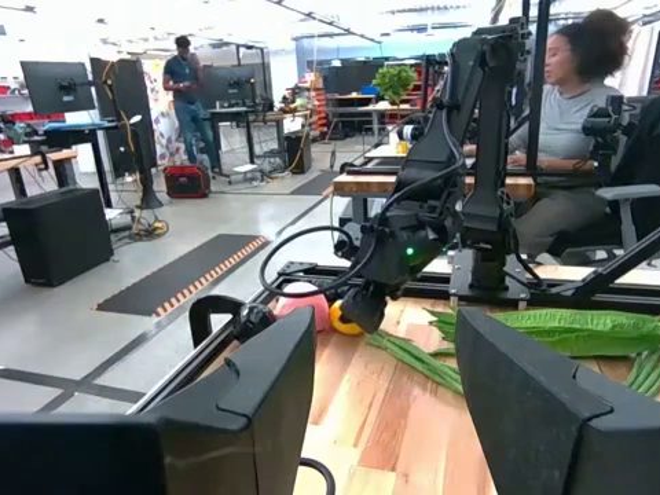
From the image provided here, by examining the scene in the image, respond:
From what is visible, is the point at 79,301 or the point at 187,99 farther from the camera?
the point at 187,99

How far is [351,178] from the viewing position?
1.803m

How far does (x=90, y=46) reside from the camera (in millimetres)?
5124

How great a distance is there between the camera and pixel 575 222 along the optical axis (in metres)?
1.575

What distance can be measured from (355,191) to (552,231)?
0.756 metres

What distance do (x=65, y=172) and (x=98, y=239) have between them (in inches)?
29.02

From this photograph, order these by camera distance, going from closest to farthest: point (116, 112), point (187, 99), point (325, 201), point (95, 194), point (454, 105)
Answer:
point (454, 105) < point (95, 194) < point (116, 112) < point (325, 201) < point (187, 99)

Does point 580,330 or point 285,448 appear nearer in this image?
point 285,448

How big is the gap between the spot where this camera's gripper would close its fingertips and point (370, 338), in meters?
0.532

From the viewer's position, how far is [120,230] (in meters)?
3.883

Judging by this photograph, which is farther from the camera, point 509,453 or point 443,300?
point 443,300

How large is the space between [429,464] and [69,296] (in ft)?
9.863

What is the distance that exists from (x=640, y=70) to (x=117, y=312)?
496.6 cm

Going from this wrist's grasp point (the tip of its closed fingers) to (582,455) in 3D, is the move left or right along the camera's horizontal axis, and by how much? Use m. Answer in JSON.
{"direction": "right", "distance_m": 0.017}

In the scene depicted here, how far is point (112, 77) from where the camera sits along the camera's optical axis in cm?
389.6

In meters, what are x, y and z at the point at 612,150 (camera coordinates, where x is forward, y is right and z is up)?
(1.570, 1.036, 0.356)

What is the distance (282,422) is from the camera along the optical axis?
0.241 ft

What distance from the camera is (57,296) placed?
2.886 meters

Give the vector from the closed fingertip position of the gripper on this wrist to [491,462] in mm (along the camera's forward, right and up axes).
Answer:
(-24, 16, -22)

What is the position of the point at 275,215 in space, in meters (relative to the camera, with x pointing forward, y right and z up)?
(4.269, -0.509, 0.305)

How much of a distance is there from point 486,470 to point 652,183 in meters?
1.641

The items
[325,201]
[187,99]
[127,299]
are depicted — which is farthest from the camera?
[187,99]

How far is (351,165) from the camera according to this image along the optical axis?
201.3 cm

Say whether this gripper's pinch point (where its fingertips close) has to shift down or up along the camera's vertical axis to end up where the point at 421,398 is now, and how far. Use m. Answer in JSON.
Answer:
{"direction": "down", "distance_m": 0.155}

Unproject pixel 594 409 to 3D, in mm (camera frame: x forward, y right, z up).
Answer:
(58, 36, -22)

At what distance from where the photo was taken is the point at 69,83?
3701mm

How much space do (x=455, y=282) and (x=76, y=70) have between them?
4023 mm
